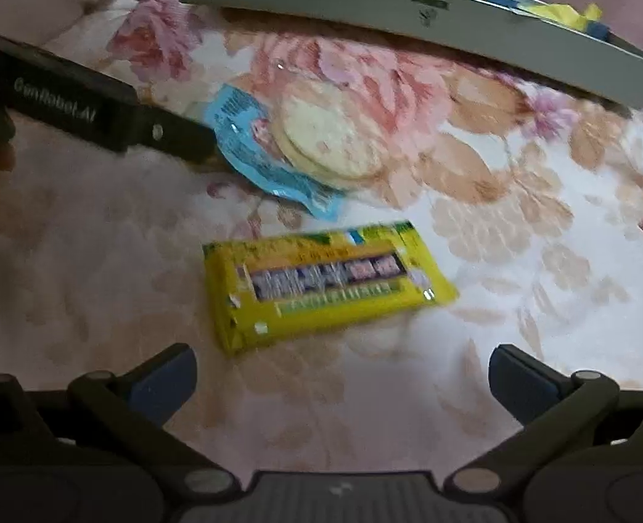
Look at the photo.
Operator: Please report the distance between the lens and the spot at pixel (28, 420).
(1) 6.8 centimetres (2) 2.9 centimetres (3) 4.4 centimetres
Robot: (1)
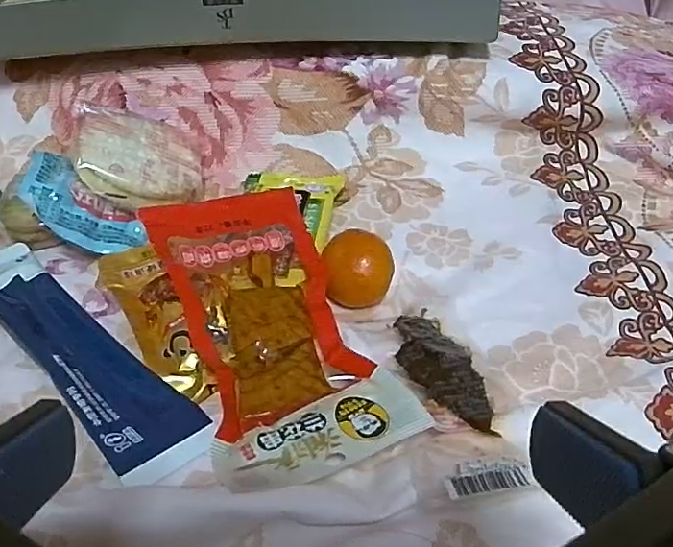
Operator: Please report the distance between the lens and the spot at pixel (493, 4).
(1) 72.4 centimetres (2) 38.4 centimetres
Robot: (2)
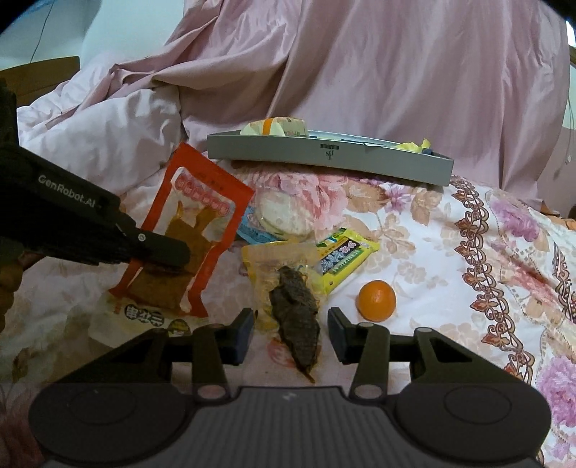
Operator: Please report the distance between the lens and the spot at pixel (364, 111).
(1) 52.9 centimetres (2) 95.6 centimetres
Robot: (1)
